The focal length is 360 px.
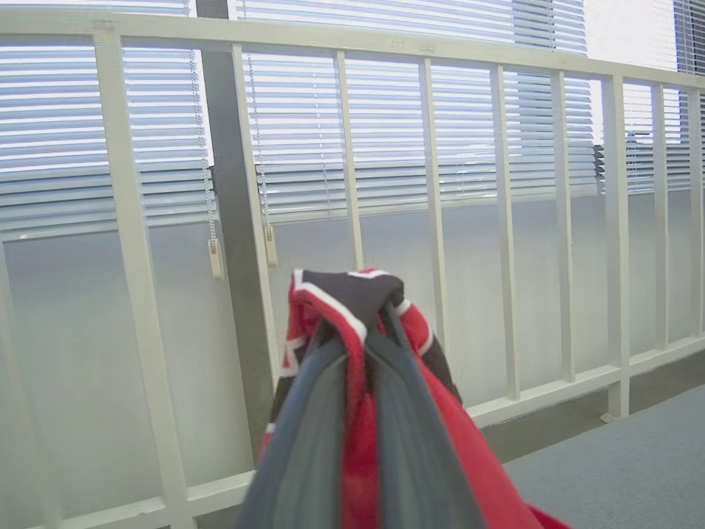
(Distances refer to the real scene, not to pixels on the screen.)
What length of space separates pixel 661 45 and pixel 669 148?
39.3cm

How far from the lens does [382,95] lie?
0.786m

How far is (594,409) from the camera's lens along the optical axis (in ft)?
3.407

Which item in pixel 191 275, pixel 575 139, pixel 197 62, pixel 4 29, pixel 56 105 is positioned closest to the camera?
pixel 4 29

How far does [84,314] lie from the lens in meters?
0.757

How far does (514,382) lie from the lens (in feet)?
2.823

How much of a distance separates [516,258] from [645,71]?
635mm

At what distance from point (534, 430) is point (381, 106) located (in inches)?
35.87

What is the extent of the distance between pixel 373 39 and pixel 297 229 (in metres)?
0.424

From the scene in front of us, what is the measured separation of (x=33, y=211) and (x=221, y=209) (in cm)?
31.8

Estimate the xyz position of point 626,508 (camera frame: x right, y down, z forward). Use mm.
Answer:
(302, 270, 386)

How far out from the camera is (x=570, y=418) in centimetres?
100.7

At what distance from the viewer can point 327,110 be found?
2.459ft

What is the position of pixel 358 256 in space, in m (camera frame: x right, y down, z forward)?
(0.013, -0.015, 0.715)

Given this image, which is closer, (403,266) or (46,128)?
(46,128)

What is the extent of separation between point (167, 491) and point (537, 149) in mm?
1107

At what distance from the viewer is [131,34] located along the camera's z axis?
560mm

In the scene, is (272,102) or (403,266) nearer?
(272,102)

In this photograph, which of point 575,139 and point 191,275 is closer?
point 191,275

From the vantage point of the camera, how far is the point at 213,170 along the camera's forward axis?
726 mm

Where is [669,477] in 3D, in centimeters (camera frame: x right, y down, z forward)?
(38.4, 25.8, 42.2)

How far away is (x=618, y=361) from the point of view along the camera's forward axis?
3.211 feet

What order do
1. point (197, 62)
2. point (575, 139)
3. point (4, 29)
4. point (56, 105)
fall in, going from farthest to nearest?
1. point (575, 139)
2. point (197, 62)
3. point (56, 105)
4. point (4, 29)
